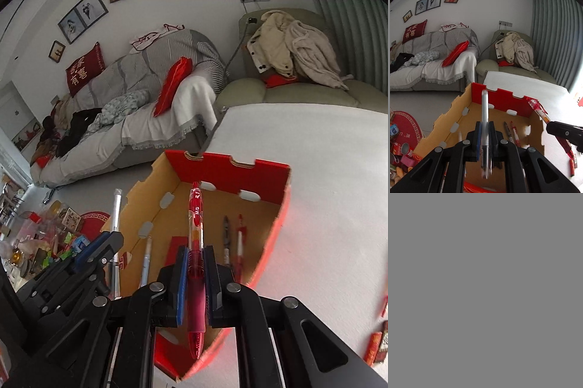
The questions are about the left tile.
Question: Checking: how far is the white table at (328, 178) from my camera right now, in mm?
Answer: 281mm.

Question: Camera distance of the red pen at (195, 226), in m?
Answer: 0.13m.

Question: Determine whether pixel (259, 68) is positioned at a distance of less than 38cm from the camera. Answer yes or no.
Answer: No.

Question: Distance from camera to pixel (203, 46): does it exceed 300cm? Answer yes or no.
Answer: No.

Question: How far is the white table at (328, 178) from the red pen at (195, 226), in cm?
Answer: 30cm.

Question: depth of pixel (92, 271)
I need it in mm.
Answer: 132mm.

